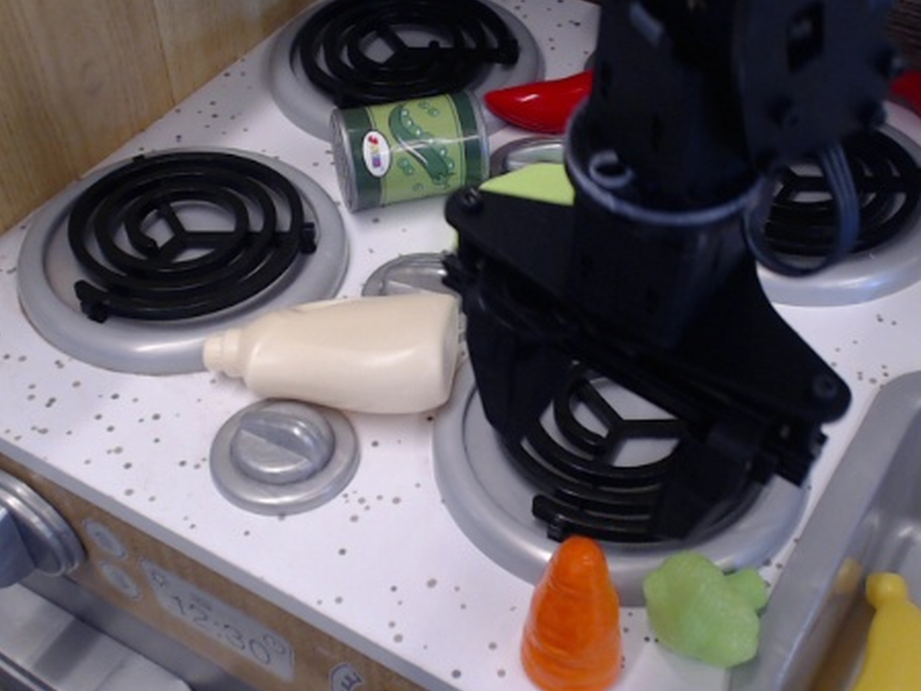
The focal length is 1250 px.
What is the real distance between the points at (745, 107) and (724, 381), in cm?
7.7
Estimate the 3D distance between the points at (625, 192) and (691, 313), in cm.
4.3
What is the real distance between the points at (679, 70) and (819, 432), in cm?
10.6
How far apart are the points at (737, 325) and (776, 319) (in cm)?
0.9
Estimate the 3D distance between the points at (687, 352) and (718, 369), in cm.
0.8
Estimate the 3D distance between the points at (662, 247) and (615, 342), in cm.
3.3
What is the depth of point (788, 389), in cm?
26.6
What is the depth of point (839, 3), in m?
0.200
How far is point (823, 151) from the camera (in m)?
0.232
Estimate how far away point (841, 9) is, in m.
0.201
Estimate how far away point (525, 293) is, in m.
0.302
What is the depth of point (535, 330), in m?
0.305
